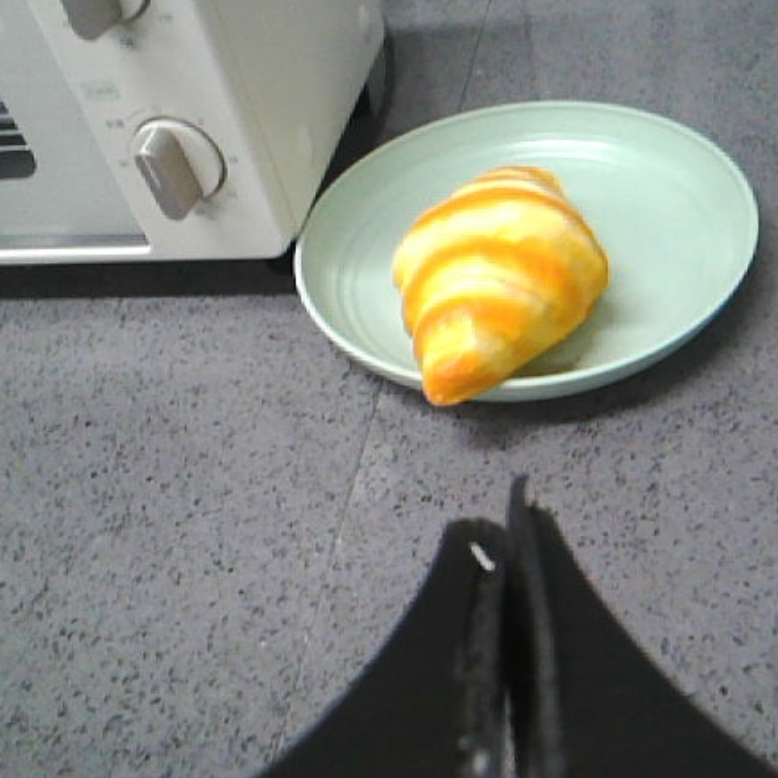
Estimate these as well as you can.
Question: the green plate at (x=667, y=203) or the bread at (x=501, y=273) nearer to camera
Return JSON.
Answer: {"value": "bread"}

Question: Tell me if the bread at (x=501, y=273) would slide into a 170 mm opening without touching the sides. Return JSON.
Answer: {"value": true}

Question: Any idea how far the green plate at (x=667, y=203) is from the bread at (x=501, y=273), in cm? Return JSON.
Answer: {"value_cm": 13.1}

